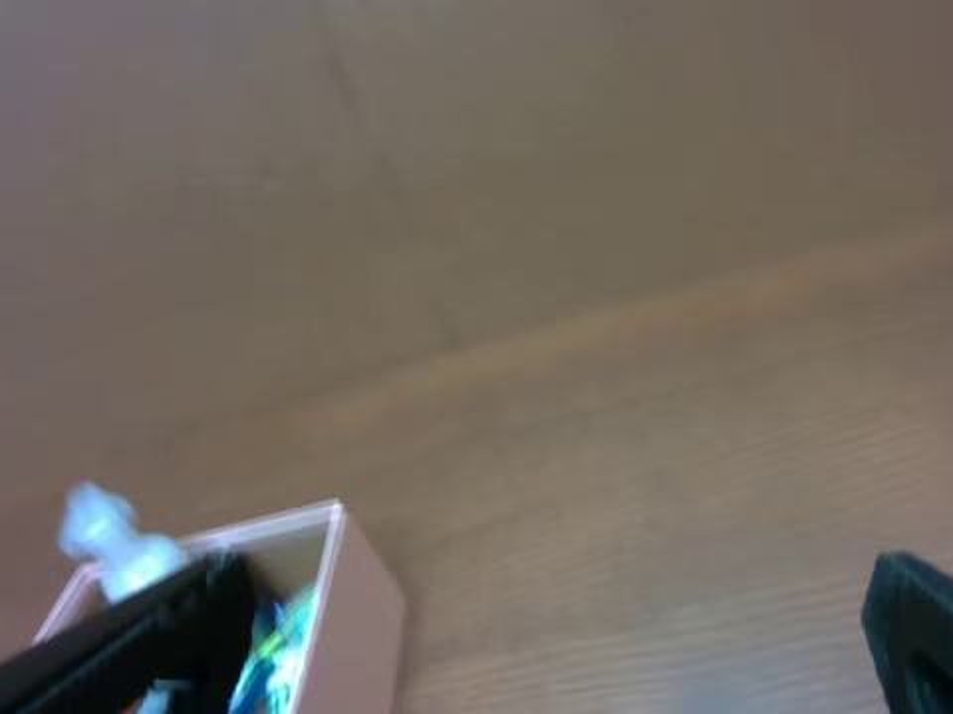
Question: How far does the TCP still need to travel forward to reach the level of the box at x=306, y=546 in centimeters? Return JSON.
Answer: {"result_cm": 25.9}

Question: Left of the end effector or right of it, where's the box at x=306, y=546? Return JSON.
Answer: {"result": "left"}

